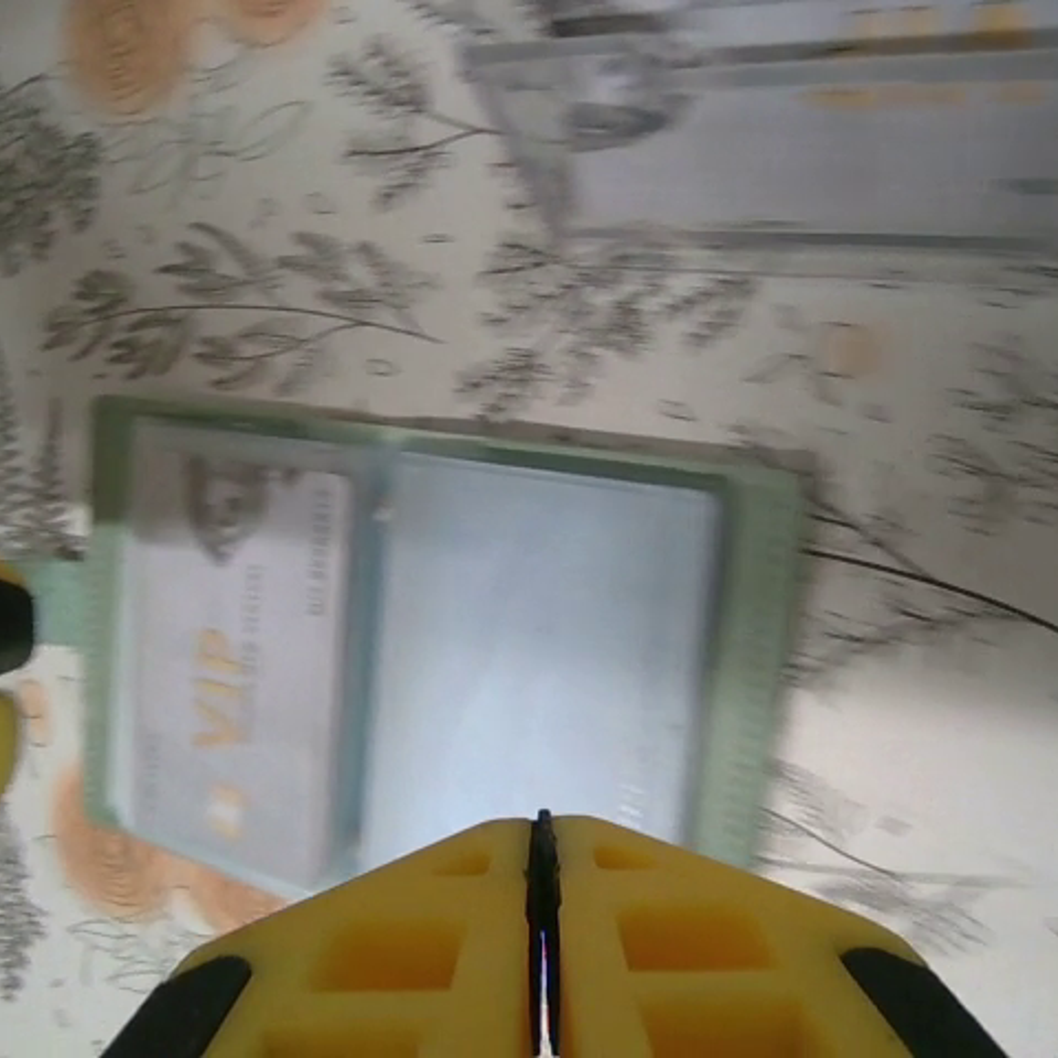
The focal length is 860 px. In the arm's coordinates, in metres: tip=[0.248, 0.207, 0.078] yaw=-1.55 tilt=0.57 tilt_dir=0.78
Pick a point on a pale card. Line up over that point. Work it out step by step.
Pale card: at (239, 662)
Where the gripper would land: (687, 714)
Error right in the image ≈ -0.094 m
Error up in the image ≈ 0.005 m
Image right, in the arm's axes = (cos(yaw), sin(yaw)) = (cos(-1.55), sin(-1.55)) = (0.021, -1.000)
Image up, in the arm's axes = (-sin(yaw), cos(yaw)) = (1.000, 0.021)
Move = error right × image right + error up × image up = -0.094 × (0.021, -1.000) + 0.005 × (1.000, 0.021) = (0.003, 0.094) m
Target = tip + move = (0.248, 0.207) + (0.003, 0.094) = (0.251, 0.301) m
Distance to move = √(0.003² + 0.094²) = 0.094 m
Already lined up (within 0.02 m)? 0.094 ≥ 0.02, so no
